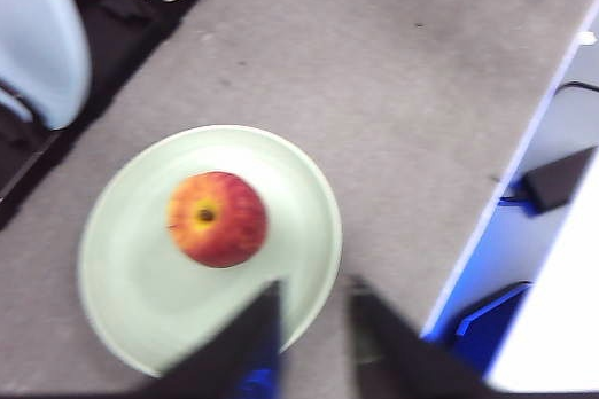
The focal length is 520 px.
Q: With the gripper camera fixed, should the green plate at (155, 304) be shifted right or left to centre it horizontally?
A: Right
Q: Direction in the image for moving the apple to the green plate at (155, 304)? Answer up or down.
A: Down
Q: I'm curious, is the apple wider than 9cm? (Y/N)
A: N
